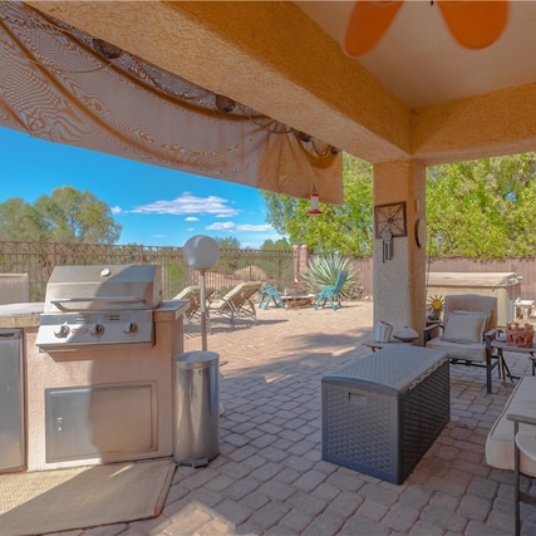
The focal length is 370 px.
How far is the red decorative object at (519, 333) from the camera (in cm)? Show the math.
Edge pixels: (505, 335), (534, 335)
Real size ≈ 29.5 cm
Size in the image = 534 - 505 = 29 px
Distance from the camera = focal length * real size / size in the image = 370 * 29.5 / 29 = 376.4 cm
